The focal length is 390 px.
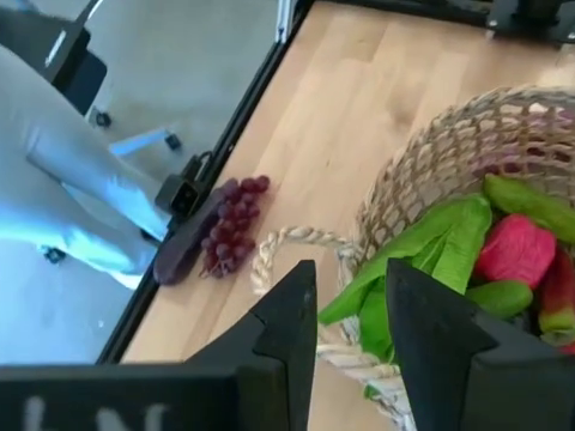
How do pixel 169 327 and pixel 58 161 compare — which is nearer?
pixel 169 327

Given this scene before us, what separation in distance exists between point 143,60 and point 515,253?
1963 millimetres

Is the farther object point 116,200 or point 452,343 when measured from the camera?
point 116,200

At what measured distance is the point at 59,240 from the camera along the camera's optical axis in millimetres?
975

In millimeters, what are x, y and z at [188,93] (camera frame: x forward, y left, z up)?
(1747, 440, 546)

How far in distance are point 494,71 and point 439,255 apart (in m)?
0.380

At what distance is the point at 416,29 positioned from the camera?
0.585 m

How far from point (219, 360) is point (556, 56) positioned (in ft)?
2.129

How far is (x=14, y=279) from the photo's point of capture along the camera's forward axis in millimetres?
1534

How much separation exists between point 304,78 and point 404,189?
32.5cm

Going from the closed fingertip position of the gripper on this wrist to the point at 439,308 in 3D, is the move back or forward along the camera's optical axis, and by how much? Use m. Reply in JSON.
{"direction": "back", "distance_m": 0.036}

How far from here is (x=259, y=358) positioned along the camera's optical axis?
0.187 feet

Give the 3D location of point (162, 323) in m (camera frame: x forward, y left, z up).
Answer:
(0.500, 0.159, -0.138)

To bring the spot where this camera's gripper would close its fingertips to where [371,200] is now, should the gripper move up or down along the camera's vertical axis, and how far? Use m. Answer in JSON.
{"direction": "up", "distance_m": 0.030}

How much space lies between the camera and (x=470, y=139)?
351 mm

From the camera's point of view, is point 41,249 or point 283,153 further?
point 41,249

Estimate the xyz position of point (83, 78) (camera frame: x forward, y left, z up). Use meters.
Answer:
(1.106, 0.570, 0.385)

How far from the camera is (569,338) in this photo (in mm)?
306

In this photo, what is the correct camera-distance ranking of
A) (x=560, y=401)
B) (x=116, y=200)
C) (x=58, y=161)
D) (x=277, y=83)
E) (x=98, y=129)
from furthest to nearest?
1. (x=98, y=129)
2. (x=116, y=200)
3. (x=58, y=161)
4. (x=277, y=83)
5. (x=560, y=401)

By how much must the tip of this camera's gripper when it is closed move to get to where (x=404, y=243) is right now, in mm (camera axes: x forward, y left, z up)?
(186, -73, -4)

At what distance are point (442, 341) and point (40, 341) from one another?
167.7cm

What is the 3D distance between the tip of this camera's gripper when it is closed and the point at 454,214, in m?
0.262

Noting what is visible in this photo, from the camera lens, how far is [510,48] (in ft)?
1.754

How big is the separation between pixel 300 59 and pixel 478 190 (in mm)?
358

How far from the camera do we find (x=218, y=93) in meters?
1.713

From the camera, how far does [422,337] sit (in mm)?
80

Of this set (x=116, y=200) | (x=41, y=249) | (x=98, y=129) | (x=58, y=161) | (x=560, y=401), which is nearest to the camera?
(x=560, y=401)
